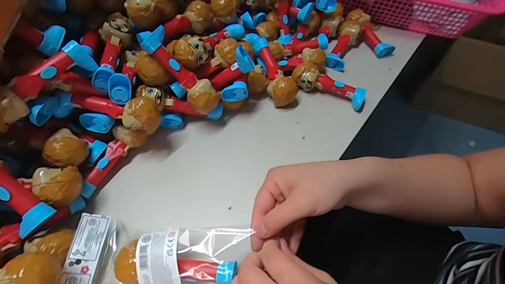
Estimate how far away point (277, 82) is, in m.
0.43
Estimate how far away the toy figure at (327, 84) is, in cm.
44.6
